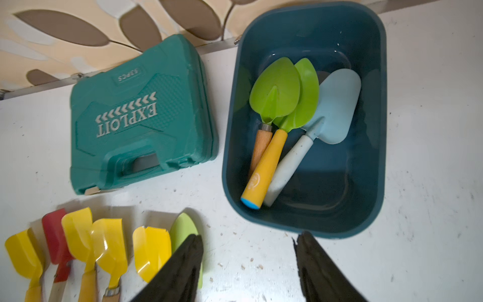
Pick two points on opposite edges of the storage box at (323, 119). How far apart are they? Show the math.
Real span: about 16.7 cm
Endpoints: (228, 115), (386, 122)
Apparent span = sqrt((386 - 228)^2 + (122 - 115)^2) = 158 px
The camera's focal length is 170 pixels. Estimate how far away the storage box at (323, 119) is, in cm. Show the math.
Distance from the camera = focal length * real span / apparent span = 170 * 16.7 / 158 = 18.0 cm
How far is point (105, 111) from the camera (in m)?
0.276
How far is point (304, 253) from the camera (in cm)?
8.7
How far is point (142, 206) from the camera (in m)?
0.298
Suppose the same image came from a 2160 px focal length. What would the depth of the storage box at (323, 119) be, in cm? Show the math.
Distance from the camera = focal length * real span / apparent span = 2160 * 16.7 / 158 = 228.3 cm
